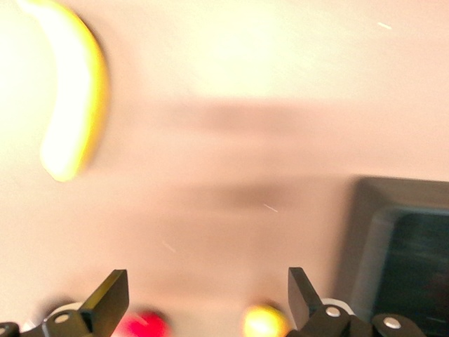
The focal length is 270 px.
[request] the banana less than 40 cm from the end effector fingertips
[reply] yes
